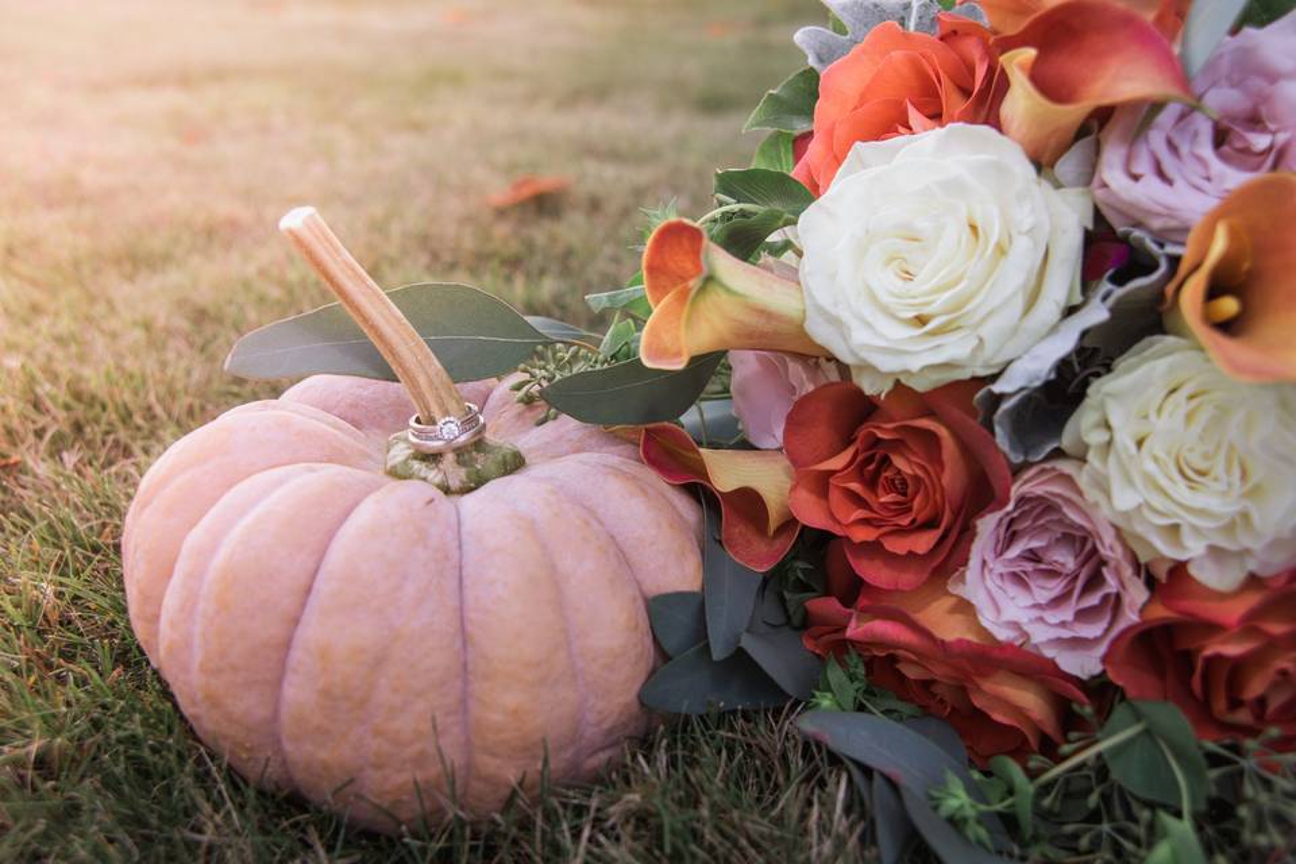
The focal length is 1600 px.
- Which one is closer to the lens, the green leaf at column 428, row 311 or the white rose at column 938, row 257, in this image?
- the white rose
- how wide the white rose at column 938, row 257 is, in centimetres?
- 7.0 centimetres
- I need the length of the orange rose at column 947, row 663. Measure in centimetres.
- 6.8 centimetres
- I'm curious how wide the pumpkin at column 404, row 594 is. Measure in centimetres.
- 13.6 centimetres
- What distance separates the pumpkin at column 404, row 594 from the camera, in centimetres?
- 37.3 centimetres
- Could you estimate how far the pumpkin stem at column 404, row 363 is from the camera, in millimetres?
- 415 millimetres
